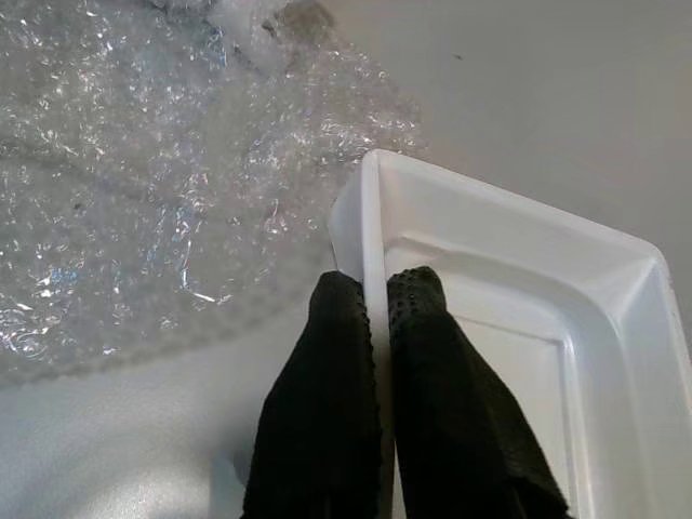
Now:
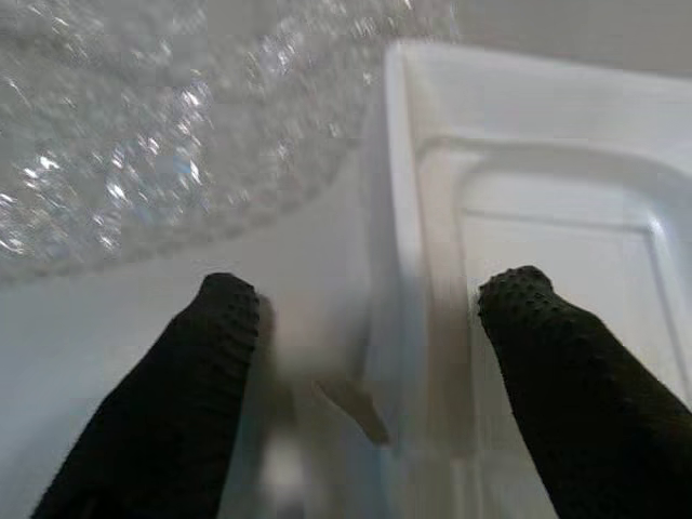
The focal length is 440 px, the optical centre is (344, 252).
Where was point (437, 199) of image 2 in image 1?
hidden
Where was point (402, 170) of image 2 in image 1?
moved
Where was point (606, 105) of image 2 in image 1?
[536, 252]
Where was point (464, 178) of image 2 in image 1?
hidden
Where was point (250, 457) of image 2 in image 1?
out of view
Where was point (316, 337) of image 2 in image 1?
hidden
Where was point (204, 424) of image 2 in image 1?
on the gripper
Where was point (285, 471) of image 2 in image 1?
out of view
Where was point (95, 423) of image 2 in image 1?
on the gripper
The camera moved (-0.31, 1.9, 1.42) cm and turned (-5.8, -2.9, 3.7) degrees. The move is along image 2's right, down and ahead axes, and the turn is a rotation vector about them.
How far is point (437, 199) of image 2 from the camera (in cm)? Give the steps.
Match in image 1: hidden, so can't triangulate
Depth ≈ 11.1 cm
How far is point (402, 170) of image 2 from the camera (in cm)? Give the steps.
Match in image 1: it moved, so can't triangulate
Depth ≈ 8.6 cm
